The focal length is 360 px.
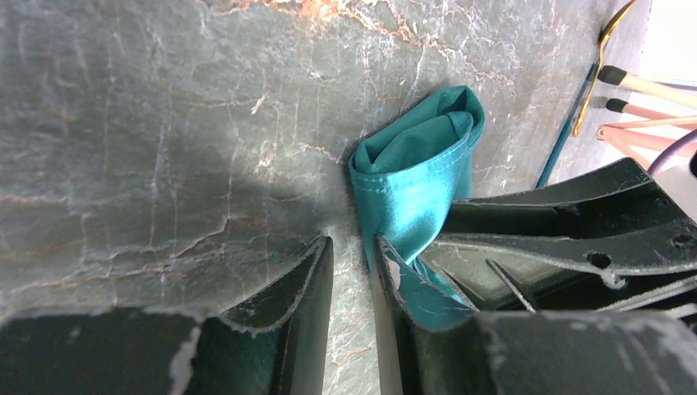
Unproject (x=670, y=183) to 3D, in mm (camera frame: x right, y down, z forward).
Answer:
(164, -8, 183)

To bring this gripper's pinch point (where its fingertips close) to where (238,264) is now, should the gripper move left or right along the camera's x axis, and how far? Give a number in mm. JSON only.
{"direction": "left", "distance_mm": 37}

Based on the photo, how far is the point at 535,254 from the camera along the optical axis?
16.0 centimetres

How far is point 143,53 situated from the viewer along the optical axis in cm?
7.9

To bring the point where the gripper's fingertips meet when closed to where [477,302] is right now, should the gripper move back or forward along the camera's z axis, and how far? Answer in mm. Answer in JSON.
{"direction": "forward", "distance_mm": 35}

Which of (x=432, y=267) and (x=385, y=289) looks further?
(x=432, y=267)

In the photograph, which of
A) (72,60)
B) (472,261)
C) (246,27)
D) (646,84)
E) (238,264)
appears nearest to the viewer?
(72,60)

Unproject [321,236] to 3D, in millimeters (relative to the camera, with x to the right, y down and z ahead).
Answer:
(-13, 16, 148)

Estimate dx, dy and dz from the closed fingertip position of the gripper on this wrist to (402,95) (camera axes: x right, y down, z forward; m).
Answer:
(0.023, -0.064, 0.005)

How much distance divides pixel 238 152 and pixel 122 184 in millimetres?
31

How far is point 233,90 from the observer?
98 millimetres

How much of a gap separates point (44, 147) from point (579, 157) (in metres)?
0.617

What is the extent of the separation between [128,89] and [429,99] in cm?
12.1

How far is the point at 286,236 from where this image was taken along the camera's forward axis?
13.3 cm

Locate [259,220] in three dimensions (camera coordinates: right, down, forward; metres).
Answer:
(-0.032, 0.007, 0.120)

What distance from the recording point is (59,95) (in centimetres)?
7.1

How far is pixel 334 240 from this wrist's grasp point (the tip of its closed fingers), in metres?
0.009

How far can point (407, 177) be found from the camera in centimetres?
13.6

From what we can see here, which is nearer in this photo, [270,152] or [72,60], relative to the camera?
[72,60]

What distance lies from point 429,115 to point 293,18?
0.079m

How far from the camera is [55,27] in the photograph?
6.7cm

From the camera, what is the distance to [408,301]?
8.1cm

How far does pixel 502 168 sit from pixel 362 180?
0.193 m

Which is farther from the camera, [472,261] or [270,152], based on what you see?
[472,261]

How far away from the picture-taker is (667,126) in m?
0.444

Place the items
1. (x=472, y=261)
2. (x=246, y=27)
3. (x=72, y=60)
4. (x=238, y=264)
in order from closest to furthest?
(x=72, y=60)
(x=246, y=27)
(x=238, y=264)
(x=472, y=261)

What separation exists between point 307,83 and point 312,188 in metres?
0.038
